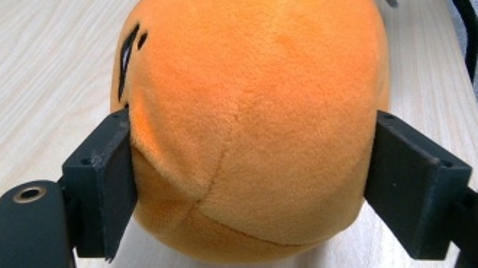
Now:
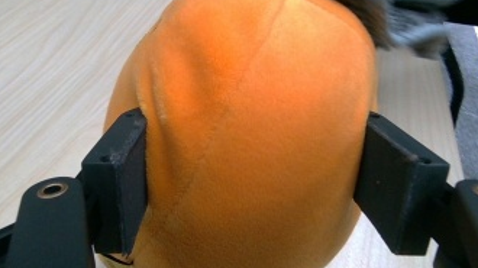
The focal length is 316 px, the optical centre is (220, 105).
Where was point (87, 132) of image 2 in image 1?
[68, 120]
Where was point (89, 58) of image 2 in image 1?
[66, 45]
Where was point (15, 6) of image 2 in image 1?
out of view
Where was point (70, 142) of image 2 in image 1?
[51, 133]
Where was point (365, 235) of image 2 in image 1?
hidden
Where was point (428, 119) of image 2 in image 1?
[437, 61]
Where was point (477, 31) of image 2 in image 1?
out of view
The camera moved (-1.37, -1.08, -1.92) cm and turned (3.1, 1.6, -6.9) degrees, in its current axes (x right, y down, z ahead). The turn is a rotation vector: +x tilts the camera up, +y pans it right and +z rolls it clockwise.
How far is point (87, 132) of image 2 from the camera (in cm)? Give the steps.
Same point in image 1: (68, 120)
Lens distortion: small
Corrected for the turn = (68, 120) rotated by (-3.1, -1.6, 6.9) degrees = (55, 118)
Disparity in x = 55 - 87 = -32 px
Pixels from centre = 55 - 220 = -165 px
Depth = (focal length * move right - pixels from centre * move ahead) / disparity = (316 * (-1.37) - (-165) * (-1.92)) / (-32) = (-432.92 - 316.8) / (-32) = -749.72 / (-32) = 23.4 cm
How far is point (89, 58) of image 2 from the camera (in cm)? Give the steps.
Same point in image 1: (66, 45)
Lens distortion: small
Corrected for the turn = (66, 45) rotated by (-3.1, -1.6, 6.9) degrees = (64, 43)
Disparity in x = 64 - 89 = -25 px
Pixels from centre = 64 - 220 = -156 px
Depth = (focal length * move right - pixels from centre * move ahead) / disparity = (316 * (-1.37) - (-156) * (-1.92)) / (-25) = (-432.92 - 299.52) / (-25) = -732.44 / (-25) = 29.3 cm
